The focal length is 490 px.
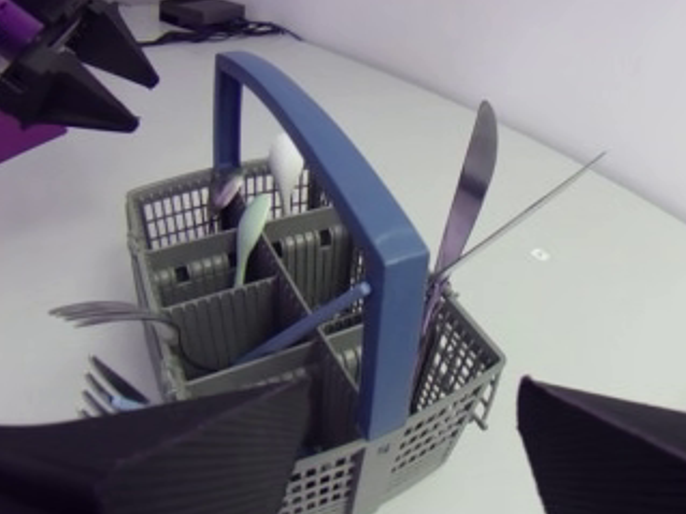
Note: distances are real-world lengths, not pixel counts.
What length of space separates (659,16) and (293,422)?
0.681 meters

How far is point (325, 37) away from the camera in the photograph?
3.118ft

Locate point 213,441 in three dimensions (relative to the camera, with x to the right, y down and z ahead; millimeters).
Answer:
(-21, 28, 70)

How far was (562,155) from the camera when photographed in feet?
2.228

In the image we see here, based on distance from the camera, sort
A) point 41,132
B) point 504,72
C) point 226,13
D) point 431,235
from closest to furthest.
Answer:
point 431,235 → point 41,132 → point 504,72 → point 226,13

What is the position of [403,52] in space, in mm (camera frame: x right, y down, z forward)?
(100, -372, 830)

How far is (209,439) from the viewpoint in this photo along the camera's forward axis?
0.069 meters

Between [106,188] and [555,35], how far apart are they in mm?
639

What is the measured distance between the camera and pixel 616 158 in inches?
24.92

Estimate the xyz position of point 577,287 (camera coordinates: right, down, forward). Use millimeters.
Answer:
(234, 30, 450)

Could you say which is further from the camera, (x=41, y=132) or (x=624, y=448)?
(x=41, y=132)

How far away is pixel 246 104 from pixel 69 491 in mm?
720

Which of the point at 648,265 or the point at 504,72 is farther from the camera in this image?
the point at 504,72

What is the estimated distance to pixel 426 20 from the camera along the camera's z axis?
0.764m

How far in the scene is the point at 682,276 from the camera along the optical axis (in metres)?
0.478

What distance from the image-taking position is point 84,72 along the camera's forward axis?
10.95 inches

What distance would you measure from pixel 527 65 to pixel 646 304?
423 millimetres

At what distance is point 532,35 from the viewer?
64.5 centimetres

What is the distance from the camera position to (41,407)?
0.305 meters

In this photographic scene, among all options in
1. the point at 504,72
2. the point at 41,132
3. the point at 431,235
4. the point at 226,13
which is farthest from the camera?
the point at 226,13

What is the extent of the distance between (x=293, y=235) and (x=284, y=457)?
0.237 meters

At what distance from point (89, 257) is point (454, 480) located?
377 mm

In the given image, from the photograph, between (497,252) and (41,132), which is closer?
(497,252)
